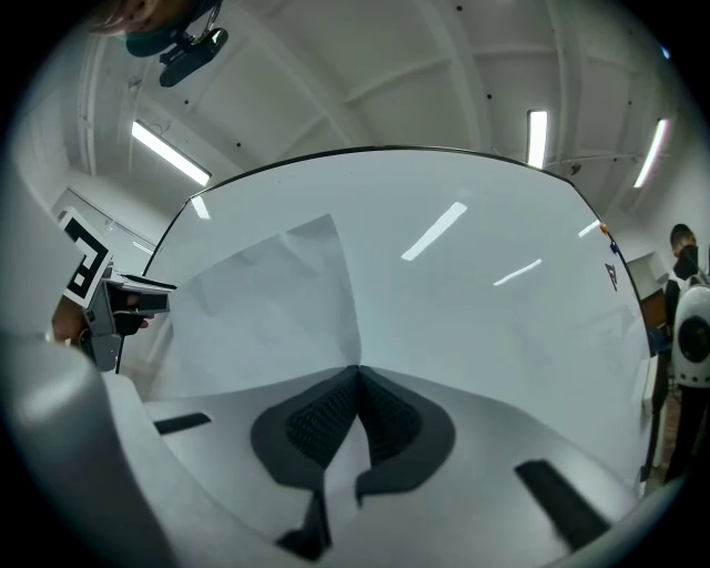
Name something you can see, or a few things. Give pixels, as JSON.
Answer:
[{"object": "paper", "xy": [266, 298]}]

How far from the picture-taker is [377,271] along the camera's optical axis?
0.163m

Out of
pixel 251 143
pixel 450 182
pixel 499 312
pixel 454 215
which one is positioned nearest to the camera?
pixel 499 312

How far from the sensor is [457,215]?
185mm

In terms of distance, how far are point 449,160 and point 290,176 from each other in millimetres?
313

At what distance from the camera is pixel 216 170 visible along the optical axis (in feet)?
6.071

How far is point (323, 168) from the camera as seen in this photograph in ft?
0.917

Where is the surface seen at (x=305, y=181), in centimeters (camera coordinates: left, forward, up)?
(9.0, 26.3, 18.1)

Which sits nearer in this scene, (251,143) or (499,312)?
(499,312)

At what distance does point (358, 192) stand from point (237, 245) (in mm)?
193

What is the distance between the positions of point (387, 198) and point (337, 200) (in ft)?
0.230

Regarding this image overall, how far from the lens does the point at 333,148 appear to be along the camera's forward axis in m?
1.954

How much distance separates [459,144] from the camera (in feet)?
5.571

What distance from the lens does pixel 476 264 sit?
15.2 cm

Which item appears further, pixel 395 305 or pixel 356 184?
pixel 356 184

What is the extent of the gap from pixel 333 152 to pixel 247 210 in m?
0.222

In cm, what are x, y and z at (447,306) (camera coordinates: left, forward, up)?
(-8.1, 13.8, -2.1)

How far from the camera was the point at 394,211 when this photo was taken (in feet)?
0.651
